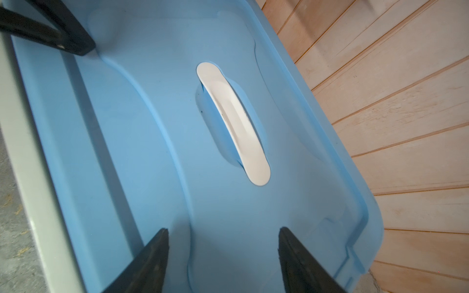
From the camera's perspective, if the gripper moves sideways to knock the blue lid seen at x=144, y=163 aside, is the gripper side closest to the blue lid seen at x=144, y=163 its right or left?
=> Left
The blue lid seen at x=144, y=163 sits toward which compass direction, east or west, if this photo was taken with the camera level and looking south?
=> East
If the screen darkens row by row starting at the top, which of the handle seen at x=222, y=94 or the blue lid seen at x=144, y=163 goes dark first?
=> The handle
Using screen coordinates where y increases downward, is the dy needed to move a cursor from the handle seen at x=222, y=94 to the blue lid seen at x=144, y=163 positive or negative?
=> Positive
